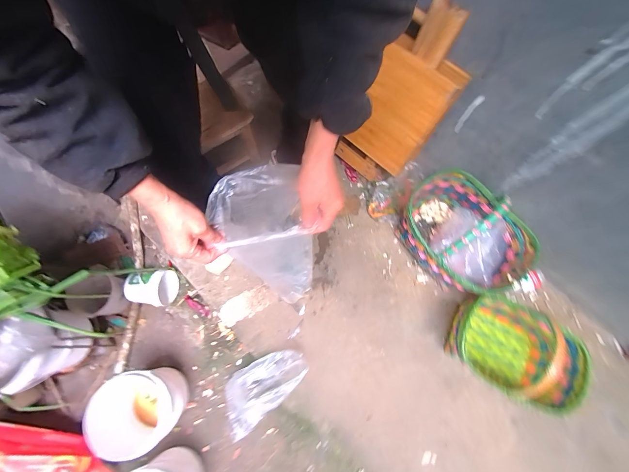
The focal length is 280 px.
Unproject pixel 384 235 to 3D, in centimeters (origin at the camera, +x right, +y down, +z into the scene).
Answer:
(26.3, -0.3, 104.7)

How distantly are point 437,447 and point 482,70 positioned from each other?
104.8 cm

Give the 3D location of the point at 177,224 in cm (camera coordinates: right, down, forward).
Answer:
(-19.4, -1.6, 39.4)

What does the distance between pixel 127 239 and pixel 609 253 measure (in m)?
1.547

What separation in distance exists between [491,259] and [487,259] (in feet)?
0.053

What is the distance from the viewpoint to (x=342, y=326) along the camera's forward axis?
0.940 metres

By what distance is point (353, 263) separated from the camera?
3.338ft

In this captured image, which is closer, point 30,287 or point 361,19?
point 361,19

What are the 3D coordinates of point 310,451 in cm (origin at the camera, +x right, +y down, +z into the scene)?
(-1.3, 68.7, 89.0)

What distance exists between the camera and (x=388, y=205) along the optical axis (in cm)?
101.7

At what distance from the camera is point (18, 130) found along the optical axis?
28.0 centimetres

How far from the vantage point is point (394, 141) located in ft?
2.809

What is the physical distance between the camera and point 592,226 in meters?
0.783

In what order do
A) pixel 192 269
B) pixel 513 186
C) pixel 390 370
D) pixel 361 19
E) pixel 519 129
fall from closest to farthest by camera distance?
pixel 361 19 < pixel 519 129 < pixel 513 186 < pixel 390 370 < pixel 192 269

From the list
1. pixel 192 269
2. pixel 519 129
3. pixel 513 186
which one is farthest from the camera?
pixel 192 269

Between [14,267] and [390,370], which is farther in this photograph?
[390,370]

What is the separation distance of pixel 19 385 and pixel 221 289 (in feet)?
1.756

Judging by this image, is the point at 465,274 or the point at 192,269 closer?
the point at 465,274

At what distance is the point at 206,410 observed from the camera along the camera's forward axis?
91.9 centimetres

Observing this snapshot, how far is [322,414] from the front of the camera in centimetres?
89.4

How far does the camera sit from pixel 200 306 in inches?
39.77

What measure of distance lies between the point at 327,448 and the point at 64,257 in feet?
3.493

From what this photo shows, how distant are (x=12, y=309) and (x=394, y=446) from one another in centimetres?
102.8
